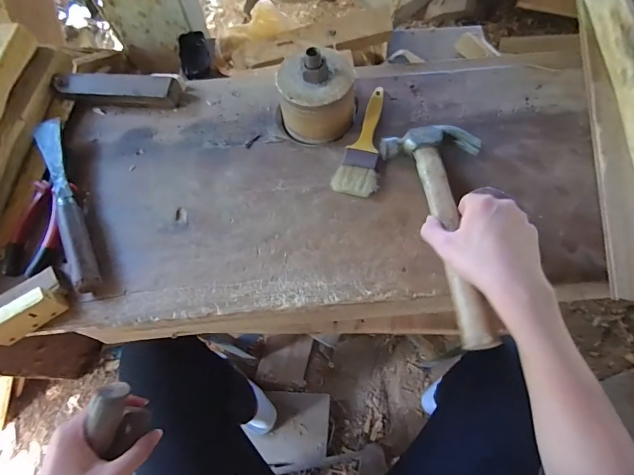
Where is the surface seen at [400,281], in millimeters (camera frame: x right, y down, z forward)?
(99, 52, 446)

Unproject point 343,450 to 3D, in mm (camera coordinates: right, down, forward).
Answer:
(71, 577, 1023)

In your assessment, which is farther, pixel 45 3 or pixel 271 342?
pixel 271 342

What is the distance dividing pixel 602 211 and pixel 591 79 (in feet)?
0.695

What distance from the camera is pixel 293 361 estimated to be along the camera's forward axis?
112.0 centimetres

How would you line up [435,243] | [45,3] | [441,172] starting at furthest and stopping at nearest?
[45,3], [441,172], [435,243]

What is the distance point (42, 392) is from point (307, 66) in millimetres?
1414

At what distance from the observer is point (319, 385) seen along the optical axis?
110.5 cm

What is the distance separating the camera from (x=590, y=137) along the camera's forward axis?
1.626ft

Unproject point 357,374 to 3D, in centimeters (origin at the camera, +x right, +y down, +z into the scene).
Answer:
(12.1, 40.8, 112.1)

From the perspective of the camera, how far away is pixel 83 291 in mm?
455

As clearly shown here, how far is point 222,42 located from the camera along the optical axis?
2.454ft

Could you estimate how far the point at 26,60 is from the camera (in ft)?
1.873

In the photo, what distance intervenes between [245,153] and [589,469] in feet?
1.679

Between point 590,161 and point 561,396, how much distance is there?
0.307 metres

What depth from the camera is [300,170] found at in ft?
1.703

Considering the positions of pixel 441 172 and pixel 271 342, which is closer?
pixel 441 172

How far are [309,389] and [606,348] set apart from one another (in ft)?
2.801

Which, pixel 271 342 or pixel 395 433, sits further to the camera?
pixel 271 342

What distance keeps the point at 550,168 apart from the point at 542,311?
9.26 inches

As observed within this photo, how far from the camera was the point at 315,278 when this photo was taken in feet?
1.490

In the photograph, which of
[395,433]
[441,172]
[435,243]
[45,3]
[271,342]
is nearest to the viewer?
[435,243]

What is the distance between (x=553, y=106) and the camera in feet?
1.723
